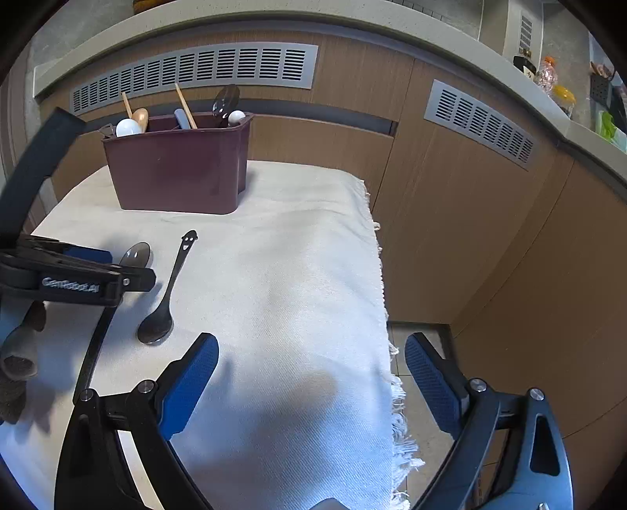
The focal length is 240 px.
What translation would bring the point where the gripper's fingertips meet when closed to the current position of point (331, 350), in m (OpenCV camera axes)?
(0.012, 0.020, 0.028)

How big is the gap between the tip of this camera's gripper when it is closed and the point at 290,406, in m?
0.050

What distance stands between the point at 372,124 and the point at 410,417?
77.1 centimetres

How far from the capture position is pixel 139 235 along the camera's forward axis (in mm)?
221

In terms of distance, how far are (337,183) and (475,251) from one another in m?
0.418

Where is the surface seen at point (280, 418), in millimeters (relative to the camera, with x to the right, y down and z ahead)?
(-19, 91, 123)

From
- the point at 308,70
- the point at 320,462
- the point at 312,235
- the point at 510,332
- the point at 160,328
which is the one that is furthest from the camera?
the point at 510,332

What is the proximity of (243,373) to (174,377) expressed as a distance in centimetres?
7.6

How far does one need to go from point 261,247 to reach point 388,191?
0.302 meters

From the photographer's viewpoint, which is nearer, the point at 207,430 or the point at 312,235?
the point at 207,430

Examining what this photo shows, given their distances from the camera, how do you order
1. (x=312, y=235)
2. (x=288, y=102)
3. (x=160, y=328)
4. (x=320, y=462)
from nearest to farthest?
(x=320, y=462) < (x=160, y=328) < (x=312, y=235) < (x=288, y=102)

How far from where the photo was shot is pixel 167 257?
8.08 inches

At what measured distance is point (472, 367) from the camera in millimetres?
569

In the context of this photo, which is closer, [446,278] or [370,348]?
[370,348]

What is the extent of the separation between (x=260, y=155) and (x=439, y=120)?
32.6 centimetres

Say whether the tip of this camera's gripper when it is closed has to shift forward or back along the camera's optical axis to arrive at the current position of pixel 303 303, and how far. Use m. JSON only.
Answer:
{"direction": "forward", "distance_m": 0.053}

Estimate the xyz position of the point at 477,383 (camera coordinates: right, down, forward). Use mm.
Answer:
(60, 42, 65)

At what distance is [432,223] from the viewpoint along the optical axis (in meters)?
0.466

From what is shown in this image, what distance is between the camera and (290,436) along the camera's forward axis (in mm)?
115

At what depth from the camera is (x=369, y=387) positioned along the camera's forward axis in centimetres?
14.4

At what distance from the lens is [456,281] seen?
58.2 centimetres

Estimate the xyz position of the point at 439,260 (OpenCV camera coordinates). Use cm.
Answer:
(31.4, -1.4, 53.5)

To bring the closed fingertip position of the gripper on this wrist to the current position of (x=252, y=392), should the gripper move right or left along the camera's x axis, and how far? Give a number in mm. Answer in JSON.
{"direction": "left", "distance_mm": 38}

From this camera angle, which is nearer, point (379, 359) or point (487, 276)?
point (379, 359)

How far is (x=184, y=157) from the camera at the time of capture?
0.210 m

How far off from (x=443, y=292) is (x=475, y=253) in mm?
152

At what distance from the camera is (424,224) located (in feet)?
1.542
